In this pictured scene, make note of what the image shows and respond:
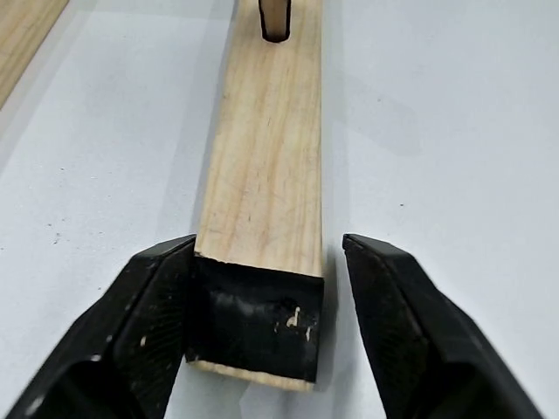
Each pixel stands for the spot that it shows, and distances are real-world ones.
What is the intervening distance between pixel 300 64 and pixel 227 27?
0.189ft

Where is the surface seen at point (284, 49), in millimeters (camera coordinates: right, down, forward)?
(4, -76, 115)

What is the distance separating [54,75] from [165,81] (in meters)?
0.05

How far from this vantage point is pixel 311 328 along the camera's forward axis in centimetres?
7.9

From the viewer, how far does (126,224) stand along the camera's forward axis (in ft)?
0.34

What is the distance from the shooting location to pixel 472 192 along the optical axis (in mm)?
114

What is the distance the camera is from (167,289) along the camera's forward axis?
7.0 cm

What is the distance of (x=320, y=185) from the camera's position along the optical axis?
3.80 inches

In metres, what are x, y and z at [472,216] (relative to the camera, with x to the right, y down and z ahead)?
(0.081, -0.004, 0.110)

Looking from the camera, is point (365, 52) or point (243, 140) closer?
point (243, 140)

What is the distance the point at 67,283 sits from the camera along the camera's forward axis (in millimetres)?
94

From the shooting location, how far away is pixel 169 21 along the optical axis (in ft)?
0.46

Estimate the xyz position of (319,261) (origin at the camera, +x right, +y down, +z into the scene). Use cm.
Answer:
(1.4, 1.1, 8.3)

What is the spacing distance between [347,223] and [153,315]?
7.7 cm

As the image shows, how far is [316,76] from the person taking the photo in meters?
0.11

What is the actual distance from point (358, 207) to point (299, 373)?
0.07 meters

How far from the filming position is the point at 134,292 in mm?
61

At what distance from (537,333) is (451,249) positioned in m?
0.04

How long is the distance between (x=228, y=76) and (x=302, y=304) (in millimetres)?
96

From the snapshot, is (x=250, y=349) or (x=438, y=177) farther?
(x=438, y=177)
